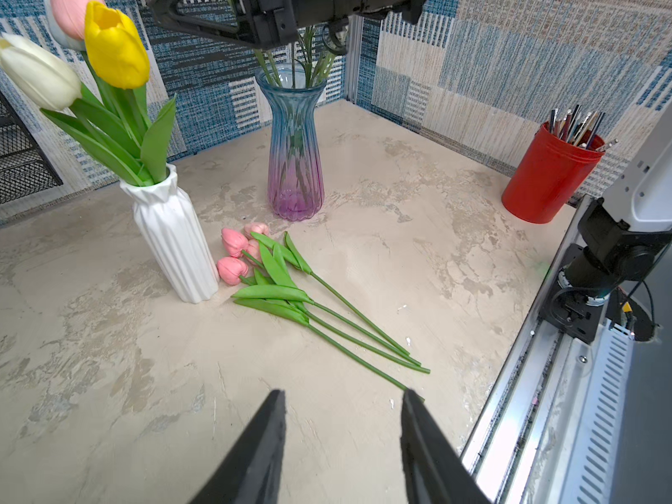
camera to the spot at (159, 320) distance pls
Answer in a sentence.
The spot at (159, 320) is at a depth of 39.0 cm.
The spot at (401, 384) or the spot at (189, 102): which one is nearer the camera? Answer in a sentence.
Of the spot at (401, 384) and the spot at (189, 102), the lower depth value goes to the spot at (401, 384).
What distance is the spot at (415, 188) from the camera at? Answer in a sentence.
The spot at (415, 188) lies at roughly 61.9 cm from the camera.
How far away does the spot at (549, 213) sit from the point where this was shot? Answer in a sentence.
The range from the camera to the spot at (549, 213) is 54.7 cm.
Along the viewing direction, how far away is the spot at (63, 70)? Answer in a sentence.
The camera sees the spot at (63, 70) at a depth of 18.7 cm.
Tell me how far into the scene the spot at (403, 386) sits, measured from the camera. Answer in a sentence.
In camera coordinates, the spot at (403, 386) has a depth of 34.6 cm.
